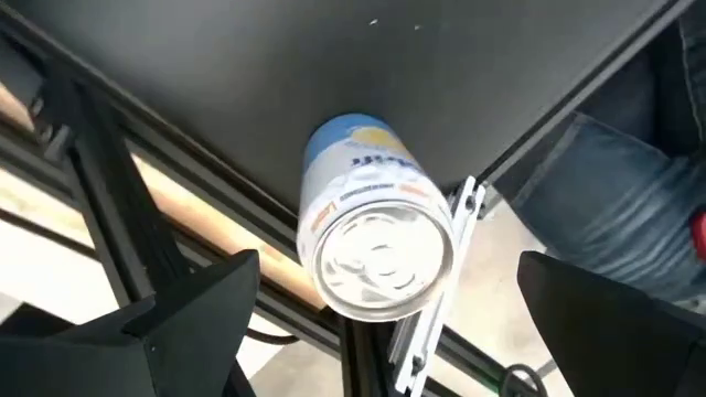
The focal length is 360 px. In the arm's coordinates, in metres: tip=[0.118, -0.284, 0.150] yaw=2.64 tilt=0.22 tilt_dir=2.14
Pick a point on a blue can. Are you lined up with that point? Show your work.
Blue can: at (370, 221)
Going straight down, the gripper lands at: (375, 234)
Gap right in the image ≈ -0.002 m
Gap up in the image ≈ 0.005 m
Image right, in the arm's axes = (cos(yaw), sin(yaw)) = (cos(2.64), sin(2.64)) = (-0.877, 0.481)
Image up, in the arm's axes = (-sin(yaw), cos(yaw)) = (-0.481, -0.877)
Move = gap right × image right + gap up × image up = -0.002 × (-0.877, 0.481) + 0.005 × (-0.481, -0.877) = (-0.001, -0.005) m
New position = tip + move = (0.118, -0.284) + (-0.001, -0.005) = (0.117, -0.289) m
Length of the move = √((-0.001)² + (-0.005)²) = 0.005 m
Lined up (within 0.02 m)? 0.005 < 0.02, so yes
